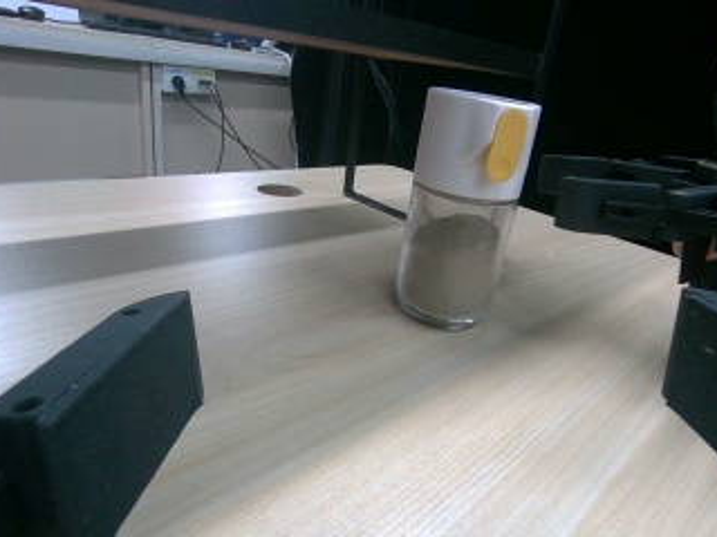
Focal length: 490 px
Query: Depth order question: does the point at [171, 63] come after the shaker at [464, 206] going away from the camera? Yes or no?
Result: yes
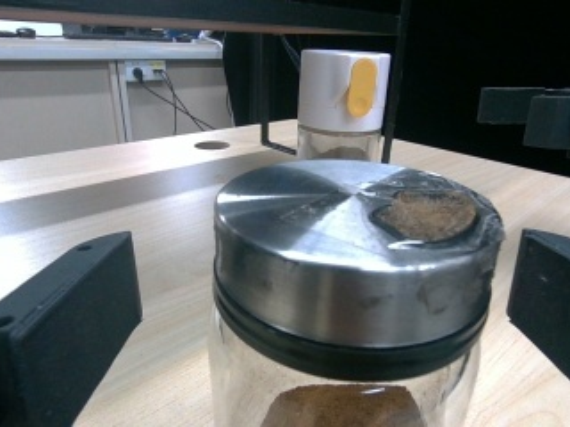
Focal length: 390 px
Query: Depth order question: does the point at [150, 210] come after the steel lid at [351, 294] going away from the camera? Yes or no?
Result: yes
